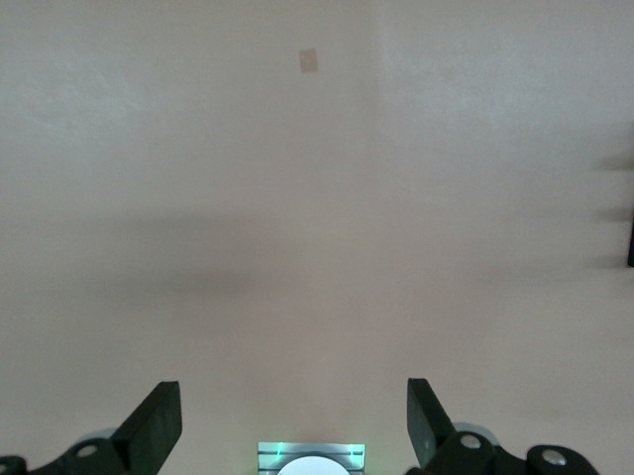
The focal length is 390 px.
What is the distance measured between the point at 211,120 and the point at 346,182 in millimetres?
217

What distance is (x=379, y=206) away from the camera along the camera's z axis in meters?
0.581

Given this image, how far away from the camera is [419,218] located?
1.917 feet

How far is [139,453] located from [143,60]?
56.5 cm

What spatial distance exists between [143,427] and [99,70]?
58.2cm

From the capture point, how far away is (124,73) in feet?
1.782

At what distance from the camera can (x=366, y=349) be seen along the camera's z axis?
64.0 cm

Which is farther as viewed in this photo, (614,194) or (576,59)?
(614,194)

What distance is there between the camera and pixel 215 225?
59.4 centimetres

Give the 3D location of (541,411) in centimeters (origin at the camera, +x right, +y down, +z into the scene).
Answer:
(38.4, 29.5, 66.1)

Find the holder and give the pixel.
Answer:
[631,242]

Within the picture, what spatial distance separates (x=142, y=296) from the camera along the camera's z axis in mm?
626

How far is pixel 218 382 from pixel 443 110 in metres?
0.569

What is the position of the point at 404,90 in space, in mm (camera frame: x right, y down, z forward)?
(119, -214, 540)

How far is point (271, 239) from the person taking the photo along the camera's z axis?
0.598 m

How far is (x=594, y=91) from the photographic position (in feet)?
1.754

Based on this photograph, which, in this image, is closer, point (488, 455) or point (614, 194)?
point (488, 455)

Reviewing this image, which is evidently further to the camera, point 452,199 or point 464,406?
point 464,406
